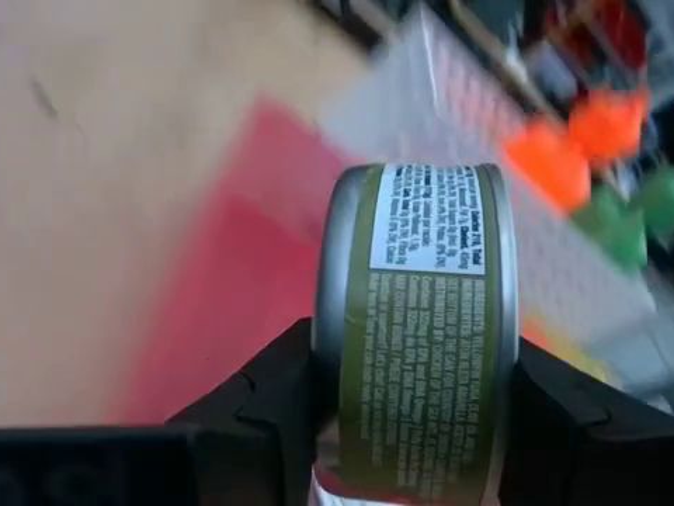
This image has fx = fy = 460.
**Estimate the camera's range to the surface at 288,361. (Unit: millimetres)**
Depth: 79 millimetres.

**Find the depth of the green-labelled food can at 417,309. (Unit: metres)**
It's roughly 0.079 metres from the lens.

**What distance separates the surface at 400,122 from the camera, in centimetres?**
About 29.4 centimetres.

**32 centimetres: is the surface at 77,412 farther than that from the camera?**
No

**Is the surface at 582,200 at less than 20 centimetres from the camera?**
No

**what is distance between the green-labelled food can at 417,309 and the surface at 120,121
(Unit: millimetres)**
The distance is about 247 millimetres.

